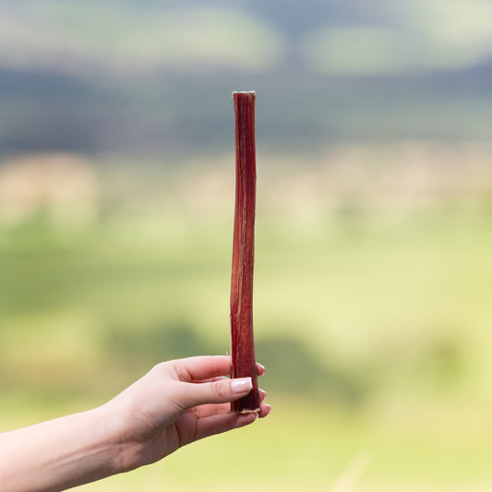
the red pizzle stick at x=245, y=252 width across (millimeters): 18
camera depth of the red pizzle stick at x=245, y=252 (millimeters): 911
true length of the red pizzle stick at x=245, y=252 (millimeters): 290
